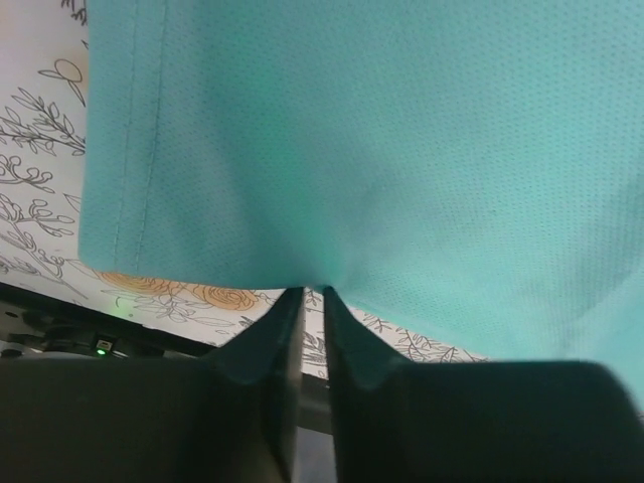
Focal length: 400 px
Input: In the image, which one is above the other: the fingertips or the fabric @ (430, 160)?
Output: the fabric @ (430, 160)
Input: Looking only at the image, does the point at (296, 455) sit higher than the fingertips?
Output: no
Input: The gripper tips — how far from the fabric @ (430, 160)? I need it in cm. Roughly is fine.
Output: 7 cm
